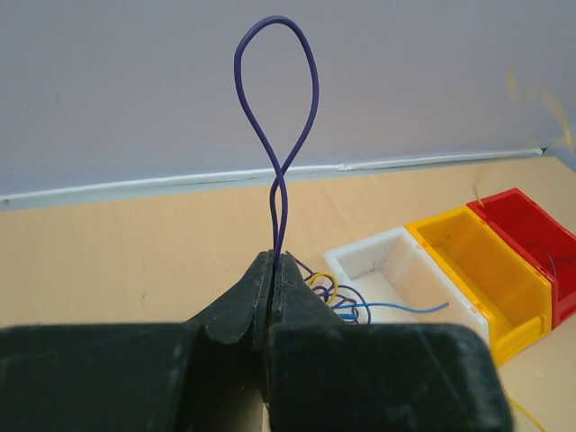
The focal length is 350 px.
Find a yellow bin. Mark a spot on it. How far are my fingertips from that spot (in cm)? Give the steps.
Where the fingertips would meet: at (276, 259), depth ≈ 14.9 cm
Yellow bin: at (508, 292), depth ≈ 45.4 cm
Forward = object depth - fingertip depth = 45.4 - 14.9 = 30.5 cm
Right of the fingertips ≈ 29.0 cm
Down from the fingertips ≈ 7.6 cm
Distance = sqrt(forward^2 + right^2 + down^2) = sqrt(30.5^2 + 29.0^2 + 7.6^2) = 42.8 cm
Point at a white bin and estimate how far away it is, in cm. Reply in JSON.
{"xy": [387, 265], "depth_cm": 46.2}
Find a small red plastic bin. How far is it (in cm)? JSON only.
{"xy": [528, 229], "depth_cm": 52.9}
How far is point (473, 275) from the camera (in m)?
0.50
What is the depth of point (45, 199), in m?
0.46
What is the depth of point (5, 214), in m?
0.43
